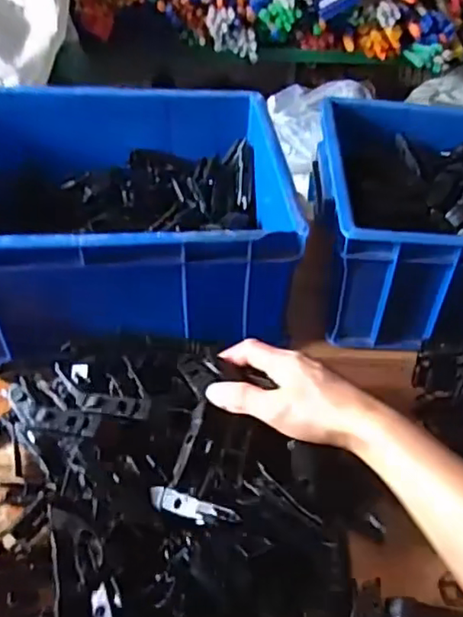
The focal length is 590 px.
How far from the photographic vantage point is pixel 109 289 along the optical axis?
63.8cm

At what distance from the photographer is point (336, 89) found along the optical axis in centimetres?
179.9

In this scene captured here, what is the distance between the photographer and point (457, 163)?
24.64 inches

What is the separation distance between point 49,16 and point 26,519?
4.457 feet

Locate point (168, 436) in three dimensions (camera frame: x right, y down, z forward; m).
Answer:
(-0.044, 0.094, 0.422)

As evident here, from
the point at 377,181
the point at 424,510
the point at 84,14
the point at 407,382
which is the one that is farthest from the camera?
the point at 84,14

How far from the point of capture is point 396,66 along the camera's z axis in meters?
1.930

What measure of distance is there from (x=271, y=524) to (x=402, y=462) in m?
0.093

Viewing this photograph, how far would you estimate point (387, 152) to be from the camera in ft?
2.033

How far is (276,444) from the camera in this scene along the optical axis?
403 mm

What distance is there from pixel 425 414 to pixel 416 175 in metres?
0.262

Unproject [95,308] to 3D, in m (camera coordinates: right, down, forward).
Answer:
(-0.131, 0.004, 0.609)

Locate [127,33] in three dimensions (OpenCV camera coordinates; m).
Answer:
(-0.271, -0.735, 1.764)

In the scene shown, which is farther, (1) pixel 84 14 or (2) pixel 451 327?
(1) pixel 84 14

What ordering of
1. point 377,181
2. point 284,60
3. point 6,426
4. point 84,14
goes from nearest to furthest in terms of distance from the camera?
point 6,426 < point 377,181 < point 84,14 < point 284,60

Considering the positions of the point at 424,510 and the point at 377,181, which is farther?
the point at 377,181

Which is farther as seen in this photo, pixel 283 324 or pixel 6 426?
pixel 283 324

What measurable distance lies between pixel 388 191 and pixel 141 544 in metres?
0.424

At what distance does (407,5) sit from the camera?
174.7 cm

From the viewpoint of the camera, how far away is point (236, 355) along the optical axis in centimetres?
44.6

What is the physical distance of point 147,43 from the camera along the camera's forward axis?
1803 mm

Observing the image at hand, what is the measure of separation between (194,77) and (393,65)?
62.9 cm

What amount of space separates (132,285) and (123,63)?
133.7cm
